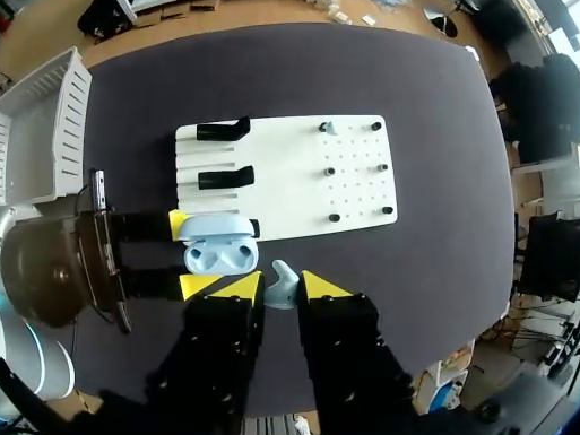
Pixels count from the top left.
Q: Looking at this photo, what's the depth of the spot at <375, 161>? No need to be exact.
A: 317 millimeters
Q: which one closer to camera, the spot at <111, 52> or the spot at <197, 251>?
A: the spot at <197, 251>
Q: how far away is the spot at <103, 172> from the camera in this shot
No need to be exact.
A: 274 millimeters
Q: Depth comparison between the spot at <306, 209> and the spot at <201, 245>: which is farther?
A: the spot at <306, 209>
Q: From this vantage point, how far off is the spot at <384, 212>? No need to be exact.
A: 318 millimeters
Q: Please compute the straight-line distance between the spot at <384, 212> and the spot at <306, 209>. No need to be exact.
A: 112 millimeters
